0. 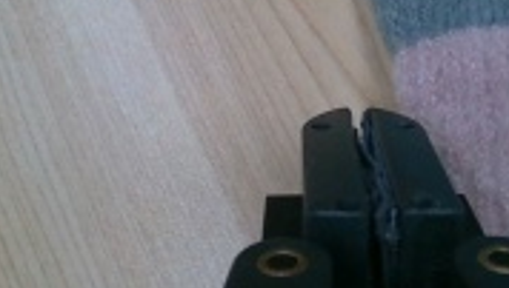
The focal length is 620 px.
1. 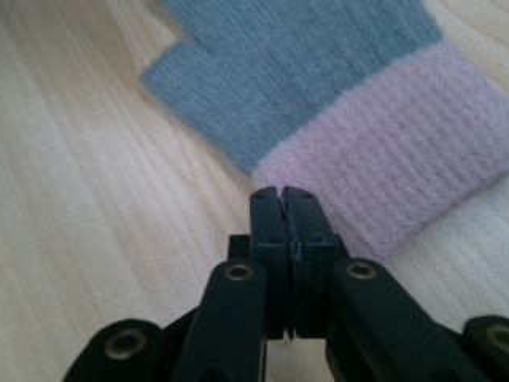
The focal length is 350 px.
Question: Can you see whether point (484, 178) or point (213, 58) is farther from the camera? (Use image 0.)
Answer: Probably point (213, 58).

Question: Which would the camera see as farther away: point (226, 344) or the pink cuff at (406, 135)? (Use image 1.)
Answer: The pink cuff at (406, 135) sits farther back.

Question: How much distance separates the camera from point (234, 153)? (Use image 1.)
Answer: 12.8 cm from the camera.

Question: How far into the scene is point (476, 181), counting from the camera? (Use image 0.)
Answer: 10.4 cm.

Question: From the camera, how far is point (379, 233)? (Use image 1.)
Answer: Roughly 9.5 cm from the viewpoint.

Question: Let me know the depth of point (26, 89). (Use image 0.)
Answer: Point (26, 89) sits about 14.6 cm away.

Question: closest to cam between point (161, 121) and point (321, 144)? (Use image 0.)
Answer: The closer one is point (321, 144).

